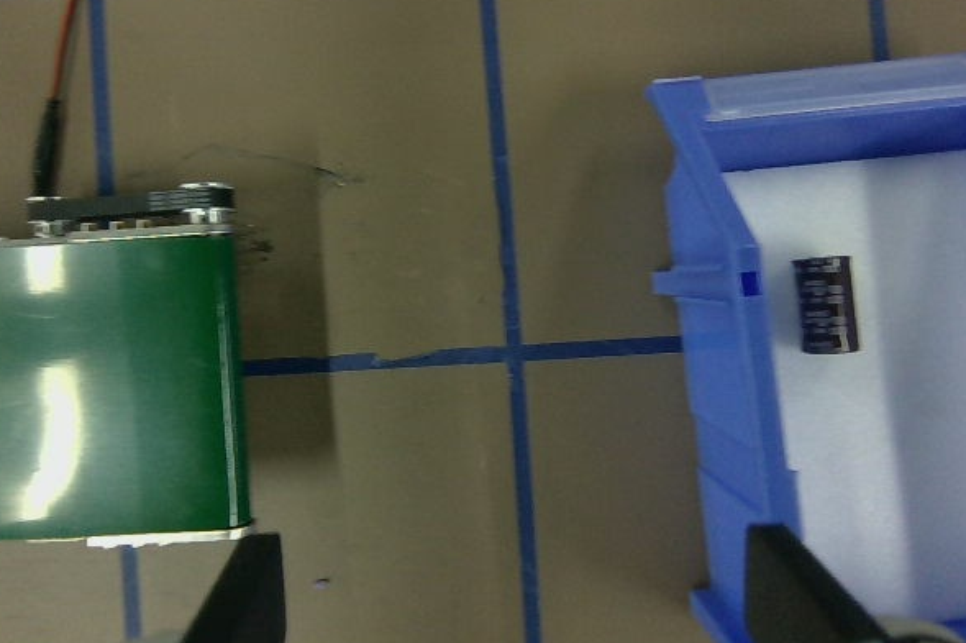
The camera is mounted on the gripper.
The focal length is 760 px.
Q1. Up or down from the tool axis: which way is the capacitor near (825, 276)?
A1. Move up.

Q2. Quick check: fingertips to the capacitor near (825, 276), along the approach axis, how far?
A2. 10.2 in along the approach axis.

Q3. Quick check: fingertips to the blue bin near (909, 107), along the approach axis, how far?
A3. 10.0 in along the approach axis.

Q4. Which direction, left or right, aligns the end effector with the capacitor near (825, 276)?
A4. Confirmed: right.

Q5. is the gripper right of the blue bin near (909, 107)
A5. no

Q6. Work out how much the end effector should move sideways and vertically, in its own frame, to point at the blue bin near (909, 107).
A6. It's 9.1 in right and 4.7 in up in the gripper's frame.

